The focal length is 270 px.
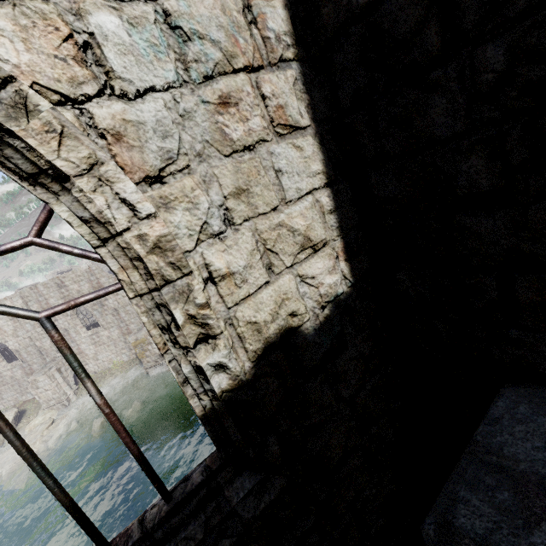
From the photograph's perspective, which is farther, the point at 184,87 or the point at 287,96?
the point at 287,96

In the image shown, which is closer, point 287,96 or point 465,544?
point 465,544

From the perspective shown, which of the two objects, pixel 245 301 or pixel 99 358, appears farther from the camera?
pixel 99 358

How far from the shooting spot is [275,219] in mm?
1831

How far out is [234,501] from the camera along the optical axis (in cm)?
171

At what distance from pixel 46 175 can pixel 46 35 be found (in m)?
0.58

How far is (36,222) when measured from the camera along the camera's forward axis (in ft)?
4.39

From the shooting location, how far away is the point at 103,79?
1296 mm

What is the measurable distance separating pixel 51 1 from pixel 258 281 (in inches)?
63.6

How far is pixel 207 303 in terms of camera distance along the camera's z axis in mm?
1520

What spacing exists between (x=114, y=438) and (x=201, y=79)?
2370 cm

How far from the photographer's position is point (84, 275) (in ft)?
79.8

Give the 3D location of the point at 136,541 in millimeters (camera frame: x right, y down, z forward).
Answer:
(-784, 1546, 1573)

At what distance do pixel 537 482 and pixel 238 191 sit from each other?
2.20 metres

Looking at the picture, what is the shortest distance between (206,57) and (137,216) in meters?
1.01

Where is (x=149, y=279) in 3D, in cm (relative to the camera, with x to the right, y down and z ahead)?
(-65, 3, 144)

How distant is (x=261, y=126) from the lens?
175cm

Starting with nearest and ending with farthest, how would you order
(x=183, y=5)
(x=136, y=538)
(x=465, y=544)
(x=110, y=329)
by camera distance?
1. (x=465, y=544)
2. (x=183, y=5)
3. (x=136, y=538)
4. (x=110, y=329)

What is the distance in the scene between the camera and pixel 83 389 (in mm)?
25312

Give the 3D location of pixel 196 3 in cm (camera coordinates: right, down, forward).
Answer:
(-42, -149, 151)

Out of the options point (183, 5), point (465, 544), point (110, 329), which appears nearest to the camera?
point (465, 544)

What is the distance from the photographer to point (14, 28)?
1.13m

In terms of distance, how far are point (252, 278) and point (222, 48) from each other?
1.37 m
